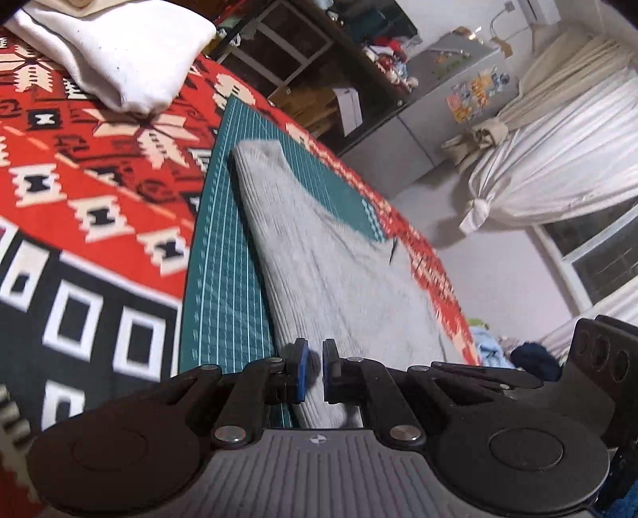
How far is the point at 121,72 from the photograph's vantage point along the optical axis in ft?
0.431

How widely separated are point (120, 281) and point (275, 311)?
92mm

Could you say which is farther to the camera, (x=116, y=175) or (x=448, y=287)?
(x=448, y=287)

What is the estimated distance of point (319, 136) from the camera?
5.571 feet

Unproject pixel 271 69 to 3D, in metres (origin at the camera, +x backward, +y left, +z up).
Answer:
(-1.471, 0.291, 1.281)

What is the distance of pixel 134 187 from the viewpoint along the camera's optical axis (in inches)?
5.66

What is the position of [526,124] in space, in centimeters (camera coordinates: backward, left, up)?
(-130.2, -126.7, 94.1)

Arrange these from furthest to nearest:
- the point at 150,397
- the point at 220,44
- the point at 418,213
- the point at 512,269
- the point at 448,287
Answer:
the point at 418,213 → the point at 512,269 → the point at 220,44 → the point at 448,287 → the point at 150,397

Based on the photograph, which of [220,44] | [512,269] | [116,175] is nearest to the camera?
[116,175]

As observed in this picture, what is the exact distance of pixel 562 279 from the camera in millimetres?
1096

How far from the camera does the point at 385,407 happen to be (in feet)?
0.228

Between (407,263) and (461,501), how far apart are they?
1.253 feet

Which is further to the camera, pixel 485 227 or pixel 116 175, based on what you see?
pixel 485 227

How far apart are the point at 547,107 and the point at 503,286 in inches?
46.59

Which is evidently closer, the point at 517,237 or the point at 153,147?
the point at 153,147

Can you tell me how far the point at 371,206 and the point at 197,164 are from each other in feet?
1.114

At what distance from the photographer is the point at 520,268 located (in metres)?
1.277

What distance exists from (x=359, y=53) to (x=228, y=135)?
140.7cm

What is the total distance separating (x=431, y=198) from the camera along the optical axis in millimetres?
1805

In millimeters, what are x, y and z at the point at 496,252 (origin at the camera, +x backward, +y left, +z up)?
(-1398, -960, 139)

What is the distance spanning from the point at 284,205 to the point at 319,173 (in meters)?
0.185

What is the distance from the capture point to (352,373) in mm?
105

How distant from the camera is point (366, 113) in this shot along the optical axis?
5.096ft
